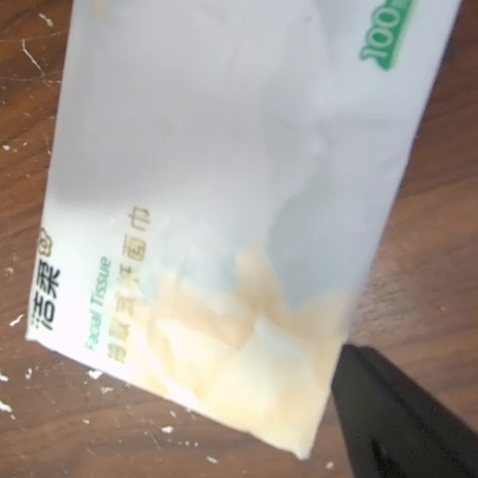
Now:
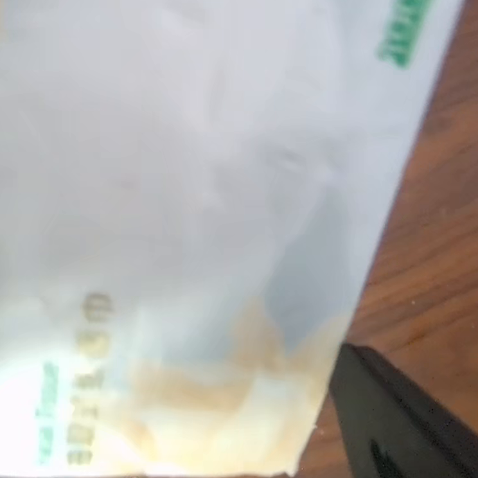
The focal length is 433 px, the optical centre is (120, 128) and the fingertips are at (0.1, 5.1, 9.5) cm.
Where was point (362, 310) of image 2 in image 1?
[430, 360]
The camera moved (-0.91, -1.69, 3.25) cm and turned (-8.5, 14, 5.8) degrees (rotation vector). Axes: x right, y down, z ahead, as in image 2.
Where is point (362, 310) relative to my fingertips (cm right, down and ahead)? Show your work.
In image 1: (430, 360)
Lens distortion: small
With the camera's turn undone = (430, 360) rotated by (8.5, -14, -5.8) degrees = (294, 239)
Disparity in y = 239 - 310 = -71 px
Pixels from centre = 239 - 128 = 111 px
Depth = (focal length * move down - pixels from centre * move ahead) / disparity = (433 * (-1.69) - 111 * 3.25) / (-71) = (-731.77 - 360.75) / (-71) = -1092.52 / (-71) = 15.4 cm
Right of the camera: about 8.6 cm
Down from the camera: about 6.1 cm
Offset = (right, down, depth) - fingertips = (8.6, 6.1, 15.4) - (0.1, 5.1, 9.5) = (8.5, 1.0, 5.9) cm
Between the fingers? no
